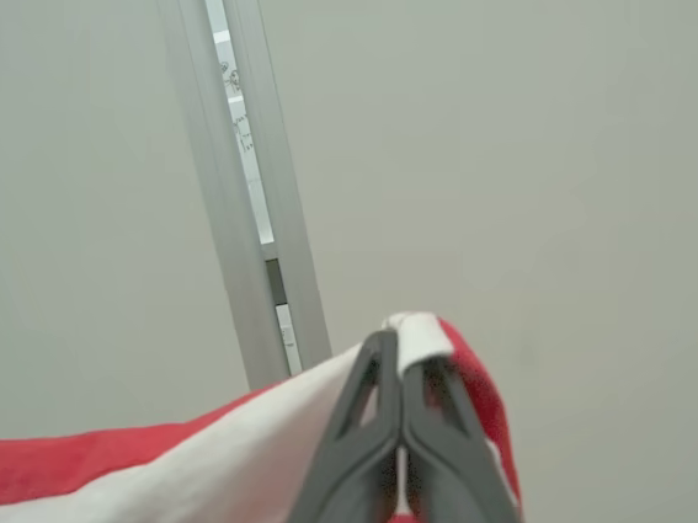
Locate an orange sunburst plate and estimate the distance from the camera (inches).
Not in the image.
